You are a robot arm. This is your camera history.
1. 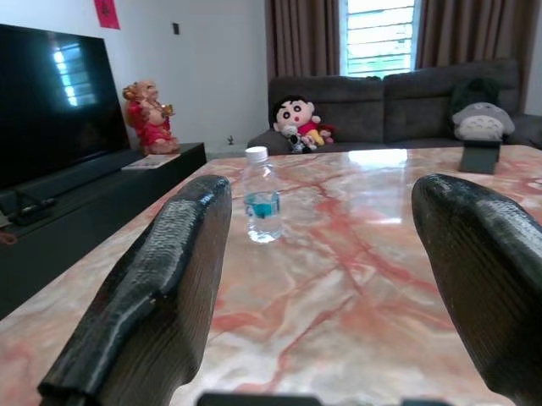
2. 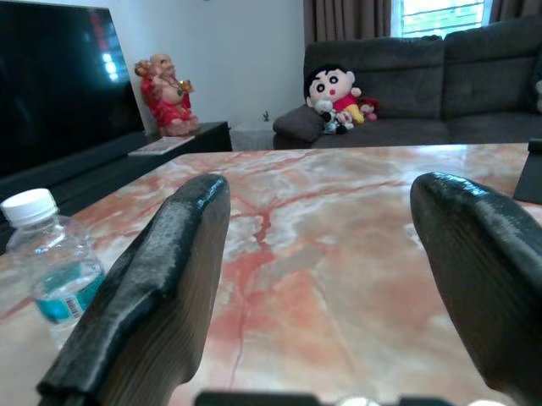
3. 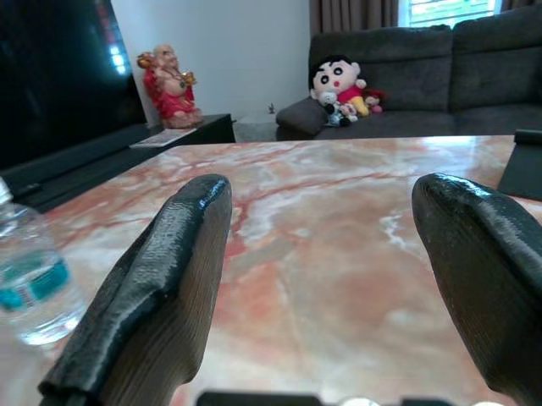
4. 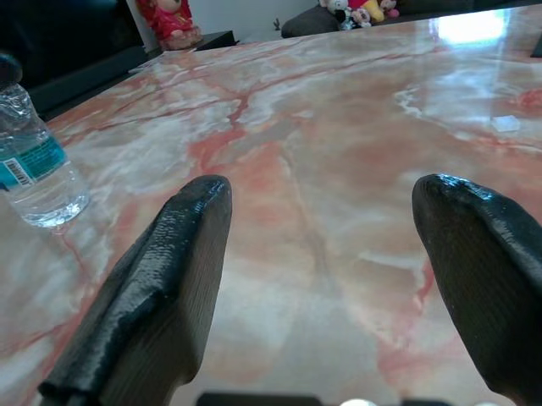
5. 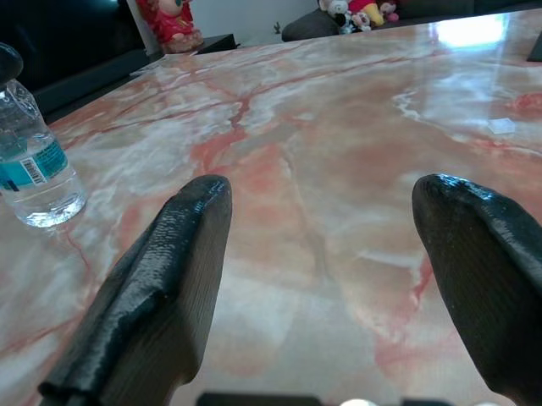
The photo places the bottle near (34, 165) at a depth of 25 centimetres.
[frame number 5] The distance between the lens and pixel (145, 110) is 50 centimetres.
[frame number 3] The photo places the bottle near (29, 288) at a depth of 26 centimetres.
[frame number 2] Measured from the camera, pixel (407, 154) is 61 centimetres away.
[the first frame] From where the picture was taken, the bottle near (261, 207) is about 48 centimetres away.
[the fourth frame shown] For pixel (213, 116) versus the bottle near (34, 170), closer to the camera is the bottle near (34, 170).
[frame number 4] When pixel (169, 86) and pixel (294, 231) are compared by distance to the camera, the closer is pixel (294, 231).
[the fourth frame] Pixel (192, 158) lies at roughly 32 centimetres from the camera.
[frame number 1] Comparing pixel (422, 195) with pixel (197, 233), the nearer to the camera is pixel (197, 233).
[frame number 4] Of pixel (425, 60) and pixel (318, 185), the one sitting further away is pixel (425, 60).
